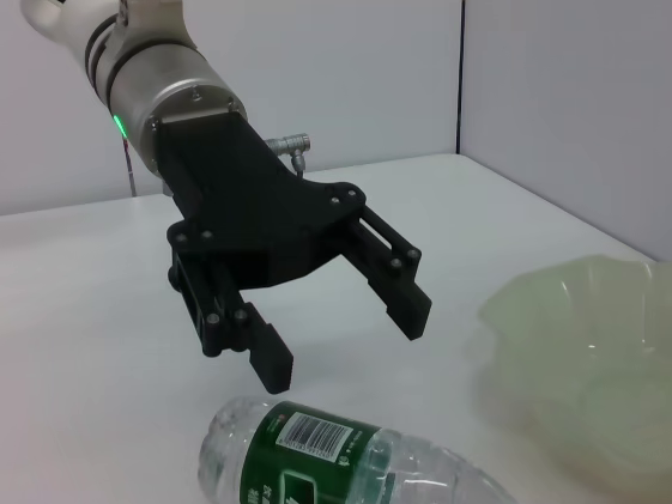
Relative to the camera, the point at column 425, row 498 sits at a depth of 32.3 centimeters.
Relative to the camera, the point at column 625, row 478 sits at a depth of 36.3 centimeters.
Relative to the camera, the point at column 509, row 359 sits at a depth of 44.0 centimeters.
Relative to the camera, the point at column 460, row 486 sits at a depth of 32.7 centimeters.
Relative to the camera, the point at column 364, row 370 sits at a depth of 49.5 centimeters.
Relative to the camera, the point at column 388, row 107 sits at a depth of 87.9 centimeters.
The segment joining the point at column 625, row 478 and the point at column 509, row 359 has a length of 9.8 centimeters.
